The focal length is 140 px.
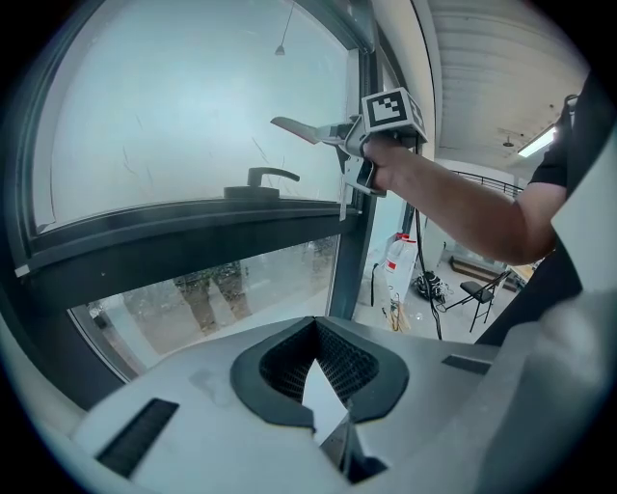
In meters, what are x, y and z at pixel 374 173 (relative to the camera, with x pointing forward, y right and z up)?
(0.208, 0.101, 0.119)

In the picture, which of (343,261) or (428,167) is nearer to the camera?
(428,167)

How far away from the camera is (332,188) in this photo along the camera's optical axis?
0.51 metres

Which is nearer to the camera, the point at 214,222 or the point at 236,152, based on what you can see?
the point at 214,222

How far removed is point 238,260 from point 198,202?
0.12 m

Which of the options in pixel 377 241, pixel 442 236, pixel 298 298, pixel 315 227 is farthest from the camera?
pixel 442 236

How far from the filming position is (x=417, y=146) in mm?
164

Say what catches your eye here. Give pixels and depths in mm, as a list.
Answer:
- squeegee (297, 127): 260 mm

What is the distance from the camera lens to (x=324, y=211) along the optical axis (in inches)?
15.25

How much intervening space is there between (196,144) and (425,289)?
2472 mm

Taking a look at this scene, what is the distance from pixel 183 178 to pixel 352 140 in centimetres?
28.4

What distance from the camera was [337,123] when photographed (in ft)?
0.67

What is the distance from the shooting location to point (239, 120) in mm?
220

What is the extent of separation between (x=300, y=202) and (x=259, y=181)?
108mm

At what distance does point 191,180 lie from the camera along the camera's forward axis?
0.20m

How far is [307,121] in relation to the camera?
1.109 ft

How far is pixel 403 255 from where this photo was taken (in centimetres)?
123.4

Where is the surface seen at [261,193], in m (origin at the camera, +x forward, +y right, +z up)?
(0.279, -0.101, 0.110)
